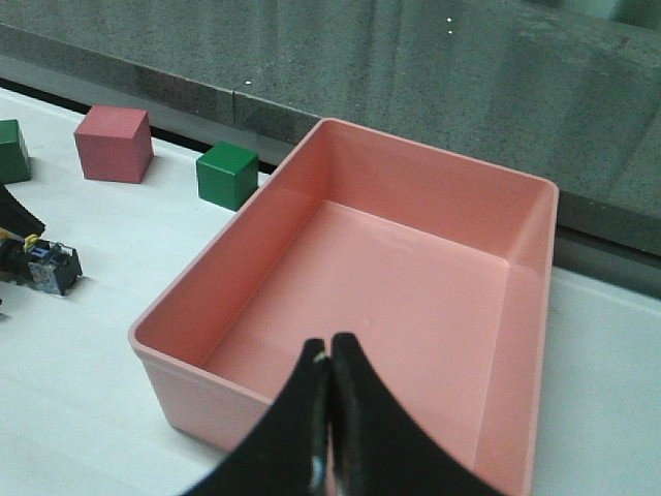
the surface at (x=633, y=468) depth from viewpoint: 38 centimetres
the surface at (x=608, y=429) z-depth: 41 centimetres
depth to the surface at (x=131, y=18): 67 centimetres
the surface at (x=569, y=436) camera range: 40 centimetres
range to the surface at (x=21, y=241): 44 centimetres
depth at the surface at (x=611, y=373): 45 centimetres
